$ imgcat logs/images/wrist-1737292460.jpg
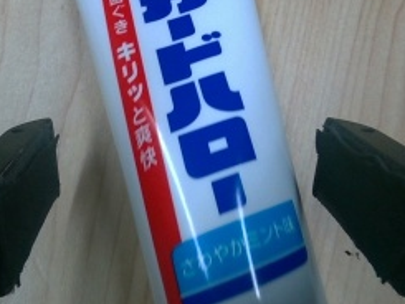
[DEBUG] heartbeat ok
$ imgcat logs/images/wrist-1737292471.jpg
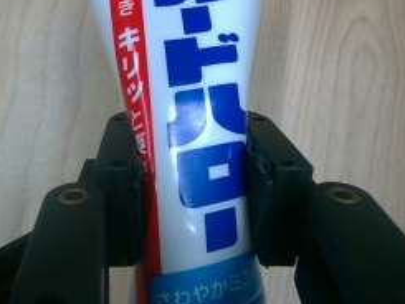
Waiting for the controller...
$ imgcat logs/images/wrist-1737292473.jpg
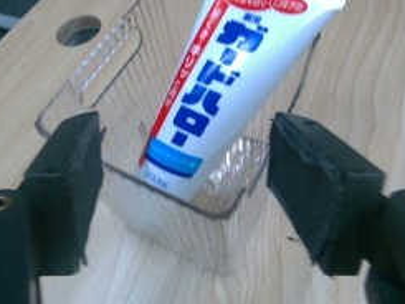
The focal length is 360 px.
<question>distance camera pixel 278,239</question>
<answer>8.9 inches.</answer>
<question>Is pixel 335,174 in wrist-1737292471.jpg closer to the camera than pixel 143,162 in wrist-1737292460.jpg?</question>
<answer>No.</answer>
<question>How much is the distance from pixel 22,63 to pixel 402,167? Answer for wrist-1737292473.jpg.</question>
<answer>13.6 inches.</answer>
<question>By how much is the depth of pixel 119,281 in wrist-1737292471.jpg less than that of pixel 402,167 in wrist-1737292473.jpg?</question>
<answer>5.0 inches.</answer>
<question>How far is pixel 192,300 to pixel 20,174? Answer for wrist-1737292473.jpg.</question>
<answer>6.5 inches.</answer>
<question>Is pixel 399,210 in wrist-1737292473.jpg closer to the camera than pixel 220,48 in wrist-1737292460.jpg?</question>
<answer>Yes.</answer>
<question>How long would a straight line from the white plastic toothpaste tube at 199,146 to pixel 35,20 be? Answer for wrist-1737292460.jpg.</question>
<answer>3.0 inches.</answer>
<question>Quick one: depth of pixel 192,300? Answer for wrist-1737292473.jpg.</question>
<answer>8.3 inches.</answer>
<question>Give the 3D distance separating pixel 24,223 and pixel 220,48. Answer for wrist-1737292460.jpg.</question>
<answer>2.6 inches.</answer>
